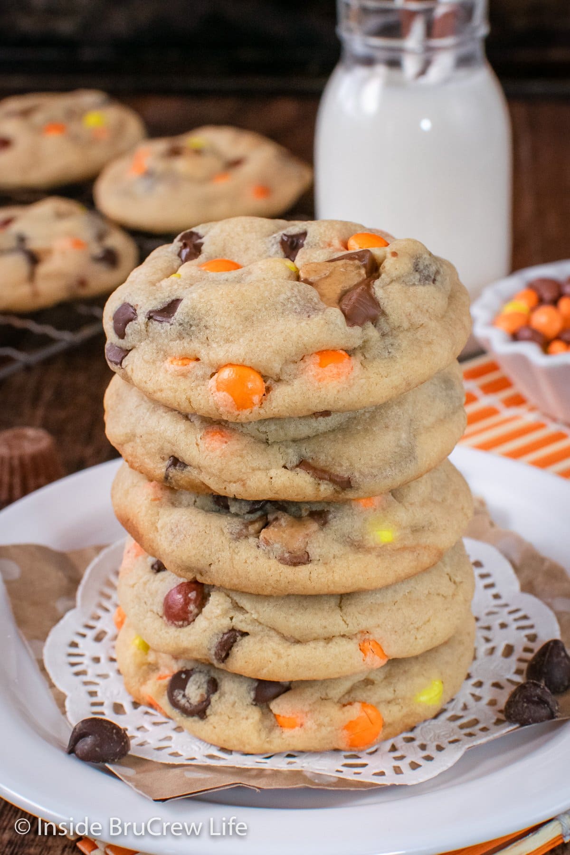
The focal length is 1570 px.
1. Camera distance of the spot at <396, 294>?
About 34.7 centimetres.
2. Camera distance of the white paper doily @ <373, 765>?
About 35.9 centimetres.
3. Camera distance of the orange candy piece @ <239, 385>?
About 33.2 centimetres.
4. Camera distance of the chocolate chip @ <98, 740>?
About 35.1 centimetres.
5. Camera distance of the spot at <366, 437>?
About 35.0 centimetres.
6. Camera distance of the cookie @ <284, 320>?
About 33.7 centimetres.
